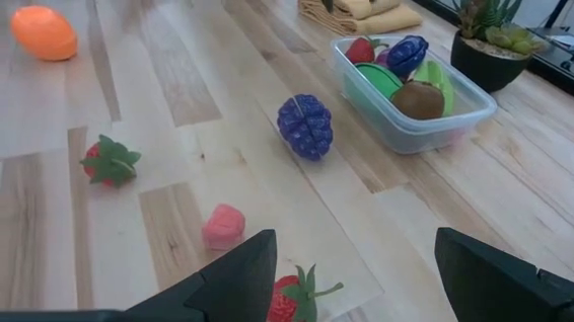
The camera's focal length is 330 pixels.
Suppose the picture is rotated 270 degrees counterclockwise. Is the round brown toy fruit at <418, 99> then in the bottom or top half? bottom
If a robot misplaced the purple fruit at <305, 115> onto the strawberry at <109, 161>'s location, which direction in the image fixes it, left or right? right
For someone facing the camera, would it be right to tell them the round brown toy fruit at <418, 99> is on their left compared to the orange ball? yes
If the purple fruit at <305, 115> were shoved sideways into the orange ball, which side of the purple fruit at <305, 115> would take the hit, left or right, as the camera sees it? left
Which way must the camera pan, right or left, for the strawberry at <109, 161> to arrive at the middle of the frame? left
